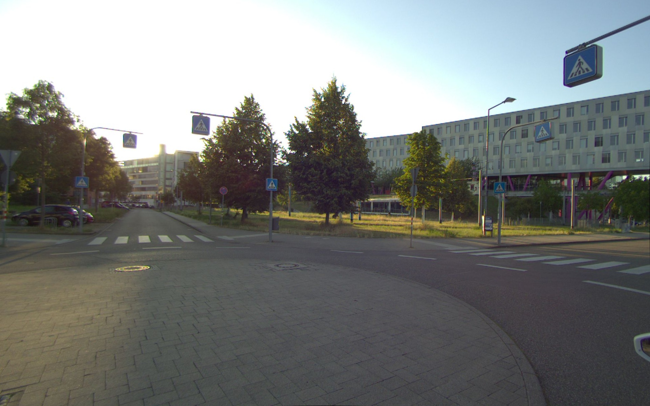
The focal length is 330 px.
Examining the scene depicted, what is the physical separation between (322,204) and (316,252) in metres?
9.98

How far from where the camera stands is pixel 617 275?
8.75 meters

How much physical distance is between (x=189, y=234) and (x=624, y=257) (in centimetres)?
2048

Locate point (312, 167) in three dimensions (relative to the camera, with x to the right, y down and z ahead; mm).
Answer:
(-969, -2422, 22386)

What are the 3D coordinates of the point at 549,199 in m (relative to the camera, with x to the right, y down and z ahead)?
(42.03, -1.08, 63.00)

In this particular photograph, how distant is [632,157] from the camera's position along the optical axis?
73.0m

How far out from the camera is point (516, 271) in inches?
357

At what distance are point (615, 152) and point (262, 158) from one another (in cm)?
8366

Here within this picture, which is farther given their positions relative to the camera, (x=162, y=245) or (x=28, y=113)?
(x=28, y=113)

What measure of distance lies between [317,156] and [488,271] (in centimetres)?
1664

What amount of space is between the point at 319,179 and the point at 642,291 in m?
17.7

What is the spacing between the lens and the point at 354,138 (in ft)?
80.3

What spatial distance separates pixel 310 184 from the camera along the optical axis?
22.7 m

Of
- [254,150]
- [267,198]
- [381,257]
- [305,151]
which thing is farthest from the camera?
[267,198]

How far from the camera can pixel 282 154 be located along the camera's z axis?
25136 mm

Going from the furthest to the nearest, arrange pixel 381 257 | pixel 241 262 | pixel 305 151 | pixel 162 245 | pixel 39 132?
pixel 305 151, pixel 39 132, pixel 162 245, pixel 381 257, pixel 241 262

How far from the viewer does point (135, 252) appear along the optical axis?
11911mm

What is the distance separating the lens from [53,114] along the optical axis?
1861 centimetres

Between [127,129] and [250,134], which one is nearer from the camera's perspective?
[127,129]

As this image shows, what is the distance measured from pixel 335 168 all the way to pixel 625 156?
270ft

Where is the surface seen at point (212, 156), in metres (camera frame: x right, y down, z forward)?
(-9.68, -3.99, 28.07)

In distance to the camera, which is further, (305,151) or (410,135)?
(410,135)

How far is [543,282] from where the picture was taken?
769 centimetres
